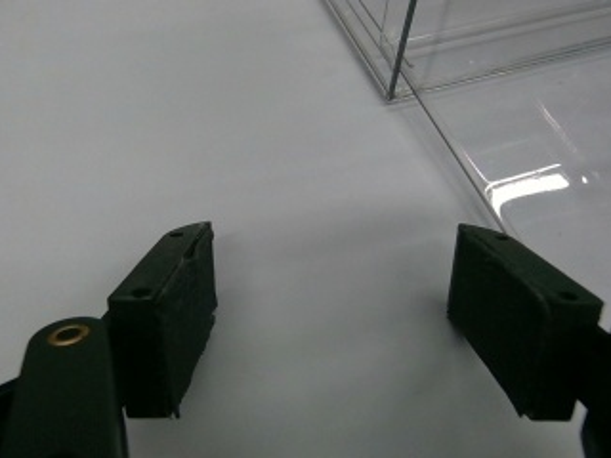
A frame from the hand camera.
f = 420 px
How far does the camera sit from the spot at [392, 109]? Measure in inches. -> around 5.7 in
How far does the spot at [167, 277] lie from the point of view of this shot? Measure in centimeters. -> around 7.0 cm
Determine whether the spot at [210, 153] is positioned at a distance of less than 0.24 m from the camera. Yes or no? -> yes
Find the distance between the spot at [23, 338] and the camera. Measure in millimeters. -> around 104 mm
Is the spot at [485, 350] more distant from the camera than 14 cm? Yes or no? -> no
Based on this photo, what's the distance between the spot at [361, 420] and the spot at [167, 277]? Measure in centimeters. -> around 5.8 cm
